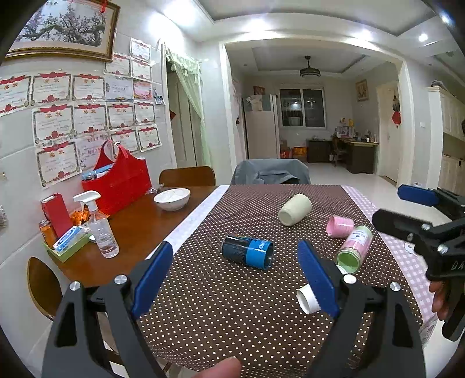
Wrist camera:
What's the cream cup located at [295, 213]'s width?
(a) 7.6 centimeters
(b) 15.8 centimeters
(c) 32.9 centimeters
a
How much distance lies between the spray bottle located at [100, 229] and the red bag located at [117, 180], point to point?
(a) 27.9 centimeters
(b) 17.5 centimeters
(c) 44.7 centimeters
(d) 10.9 centimeters
c
